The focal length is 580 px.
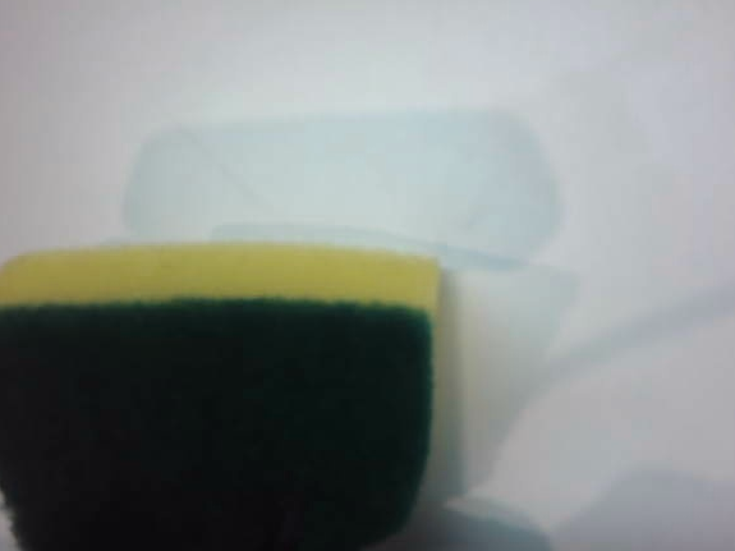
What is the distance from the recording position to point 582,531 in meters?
0.08

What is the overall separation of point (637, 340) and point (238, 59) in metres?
0.08

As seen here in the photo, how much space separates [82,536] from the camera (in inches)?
3.96

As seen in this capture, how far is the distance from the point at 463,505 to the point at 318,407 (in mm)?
27

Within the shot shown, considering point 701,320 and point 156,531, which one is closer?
point 701,320

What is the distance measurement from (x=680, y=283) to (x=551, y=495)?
35 millimetres

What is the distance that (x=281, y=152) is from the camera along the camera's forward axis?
0.10 meters

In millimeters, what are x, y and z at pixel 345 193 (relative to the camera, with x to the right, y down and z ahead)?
(-4, -14, 98)

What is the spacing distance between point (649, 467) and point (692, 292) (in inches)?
0.97

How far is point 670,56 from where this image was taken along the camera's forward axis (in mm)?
81

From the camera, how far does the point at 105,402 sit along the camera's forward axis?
3.62 inches

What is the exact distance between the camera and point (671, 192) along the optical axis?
0.08 meters

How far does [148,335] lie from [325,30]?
0.06 meters

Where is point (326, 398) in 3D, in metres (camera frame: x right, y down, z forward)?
(-0.006, 0.019, 0.087)

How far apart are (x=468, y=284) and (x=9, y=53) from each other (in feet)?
0.38

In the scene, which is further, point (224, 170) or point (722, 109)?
point (224, 170)

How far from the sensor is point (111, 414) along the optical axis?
0.09m

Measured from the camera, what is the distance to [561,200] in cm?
8.5

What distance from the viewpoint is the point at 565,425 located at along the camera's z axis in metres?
0.08

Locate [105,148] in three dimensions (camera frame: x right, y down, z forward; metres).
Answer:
(-0.053, -0.026, 0.119)
